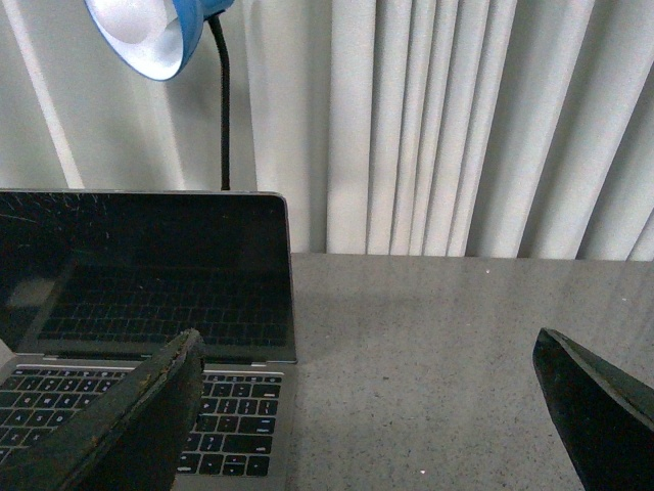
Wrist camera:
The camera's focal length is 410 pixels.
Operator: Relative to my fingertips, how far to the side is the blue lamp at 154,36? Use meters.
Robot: left by 0.160 m
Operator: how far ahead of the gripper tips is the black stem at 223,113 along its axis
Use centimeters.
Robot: 39.7 cm
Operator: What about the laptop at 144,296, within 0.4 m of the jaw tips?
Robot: yes
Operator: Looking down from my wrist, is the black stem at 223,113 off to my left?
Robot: yes
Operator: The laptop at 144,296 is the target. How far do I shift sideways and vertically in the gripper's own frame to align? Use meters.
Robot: left by 0.178 m, down by 0.155 m
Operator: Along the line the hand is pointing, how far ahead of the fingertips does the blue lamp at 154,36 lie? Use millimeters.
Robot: 323 mm
